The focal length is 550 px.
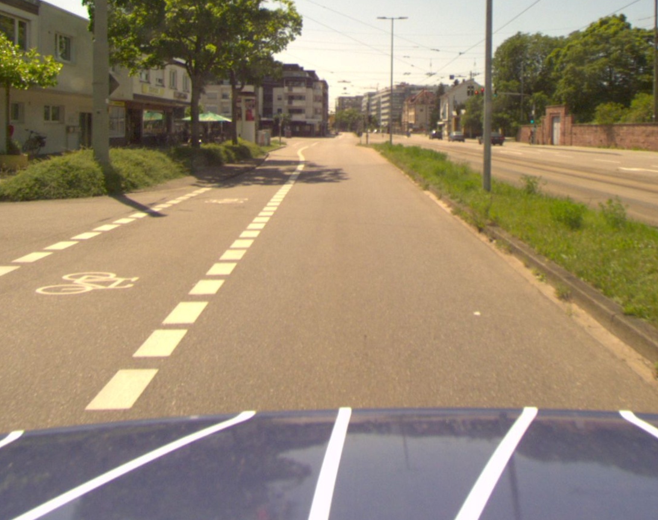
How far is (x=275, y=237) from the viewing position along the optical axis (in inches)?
345

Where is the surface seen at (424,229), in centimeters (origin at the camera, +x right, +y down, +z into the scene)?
(153, -51, 880)

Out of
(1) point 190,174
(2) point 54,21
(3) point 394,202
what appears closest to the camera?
(3) point 394,202

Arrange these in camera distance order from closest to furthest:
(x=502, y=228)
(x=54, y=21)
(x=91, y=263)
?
(x=91, y=263), (x=502, y=228), (x=54, y=21)

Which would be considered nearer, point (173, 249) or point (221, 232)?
point (173, 249)

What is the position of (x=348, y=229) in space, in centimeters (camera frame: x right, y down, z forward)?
(33, -53, 922)

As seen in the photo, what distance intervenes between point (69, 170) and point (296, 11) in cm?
1406

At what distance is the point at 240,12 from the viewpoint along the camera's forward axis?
733 inches

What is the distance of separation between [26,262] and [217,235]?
2.76 m

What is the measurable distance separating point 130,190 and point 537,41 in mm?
61785

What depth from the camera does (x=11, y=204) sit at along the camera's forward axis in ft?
39.8

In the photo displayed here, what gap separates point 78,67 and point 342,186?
1725cm

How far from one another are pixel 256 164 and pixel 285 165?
4.55 ft

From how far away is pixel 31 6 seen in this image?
21297 mm

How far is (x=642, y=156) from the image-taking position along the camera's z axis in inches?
1181

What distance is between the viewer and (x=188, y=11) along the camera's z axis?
1940 centimetres

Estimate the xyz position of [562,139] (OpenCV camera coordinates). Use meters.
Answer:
(21.93, -11.15, 49.49)

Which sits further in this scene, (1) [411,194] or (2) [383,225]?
(1) [411,194]

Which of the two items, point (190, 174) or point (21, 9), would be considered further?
point (21, 9)

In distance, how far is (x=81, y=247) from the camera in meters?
8.24

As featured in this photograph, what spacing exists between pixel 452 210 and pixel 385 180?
6642 millimetres

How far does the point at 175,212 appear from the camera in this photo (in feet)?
37.9

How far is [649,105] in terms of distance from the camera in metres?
38.1
